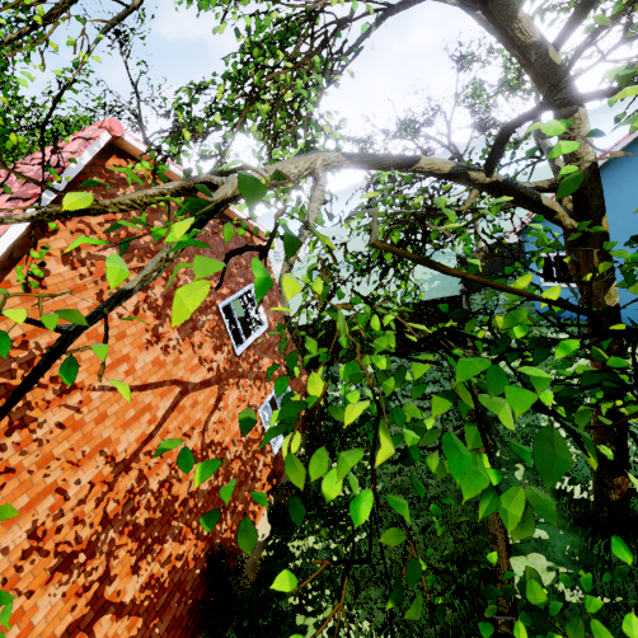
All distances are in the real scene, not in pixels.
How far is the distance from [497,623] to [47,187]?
6.14m

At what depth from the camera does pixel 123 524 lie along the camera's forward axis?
6.58 meters

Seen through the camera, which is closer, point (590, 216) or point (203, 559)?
point (590, 216)

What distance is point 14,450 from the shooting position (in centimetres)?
530

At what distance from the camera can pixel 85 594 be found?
5.84 meters

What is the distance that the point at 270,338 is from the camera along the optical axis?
12.1m

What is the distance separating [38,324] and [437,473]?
89.8 inches

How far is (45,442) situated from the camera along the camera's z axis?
5.67m

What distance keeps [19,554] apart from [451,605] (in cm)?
699

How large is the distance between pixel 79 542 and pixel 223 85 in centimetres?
668

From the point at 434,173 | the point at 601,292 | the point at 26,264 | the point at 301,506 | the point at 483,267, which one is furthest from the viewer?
the point at 483,267

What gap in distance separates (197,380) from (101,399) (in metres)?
2.39

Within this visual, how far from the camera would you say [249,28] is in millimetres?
5706

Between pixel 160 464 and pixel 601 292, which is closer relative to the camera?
pixel 601 292

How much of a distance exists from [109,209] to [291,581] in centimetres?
274

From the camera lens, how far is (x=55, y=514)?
5636 mm

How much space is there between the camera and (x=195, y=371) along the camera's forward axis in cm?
876

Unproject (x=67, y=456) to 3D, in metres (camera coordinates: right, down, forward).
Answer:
(-3.61, 1.98, 5.93)

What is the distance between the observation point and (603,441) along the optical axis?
7.07 m

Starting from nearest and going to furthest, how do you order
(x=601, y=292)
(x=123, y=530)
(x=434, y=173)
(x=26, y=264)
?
(x=434, y=173) → (x=26, y=264) → (x=601, y=292) → (x=123, y=530)

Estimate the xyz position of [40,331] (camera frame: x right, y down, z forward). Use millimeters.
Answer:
(-4004, 166, 5845)

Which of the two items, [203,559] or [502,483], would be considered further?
[502,483]

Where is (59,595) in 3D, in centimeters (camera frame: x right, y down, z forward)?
(-344, 365, 552)
